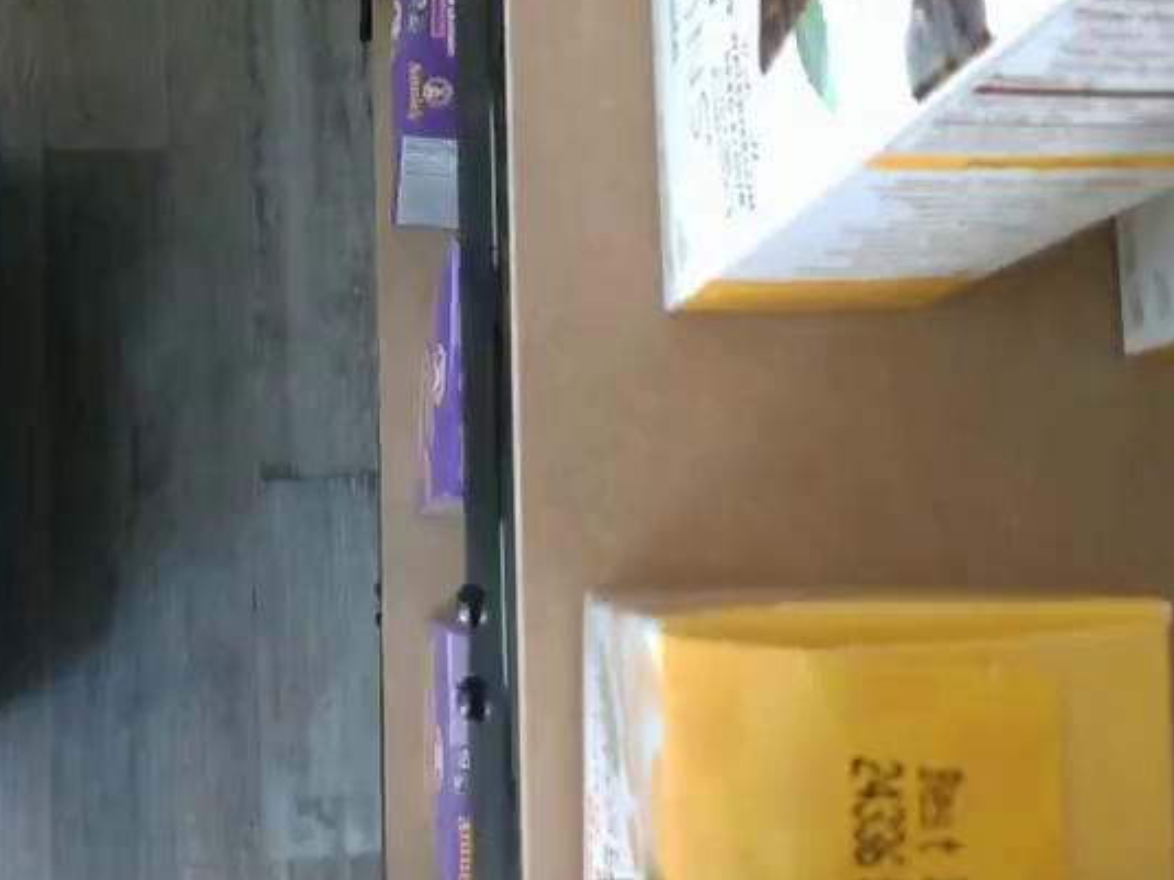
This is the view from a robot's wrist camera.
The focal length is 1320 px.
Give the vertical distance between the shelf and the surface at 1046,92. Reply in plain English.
The surface at 1046,92 is 118 millimeters above the shelf.

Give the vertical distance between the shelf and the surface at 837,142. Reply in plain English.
The surface at 837,142 is 91 millimeters above the shelf.

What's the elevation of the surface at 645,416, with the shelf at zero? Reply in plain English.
Relative to the shelf, the height of the surface at 645,416 is 0 millimeters.

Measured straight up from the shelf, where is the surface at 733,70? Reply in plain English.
Relative to the shelf, the height of the surface at 733,70 is 55 millimeters.

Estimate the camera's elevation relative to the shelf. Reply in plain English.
The camera is 244 millimeters above the shelf.

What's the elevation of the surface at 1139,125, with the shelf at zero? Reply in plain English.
Relative to the shelf, the height of the surface at 1139,125 is 109 millimeters.

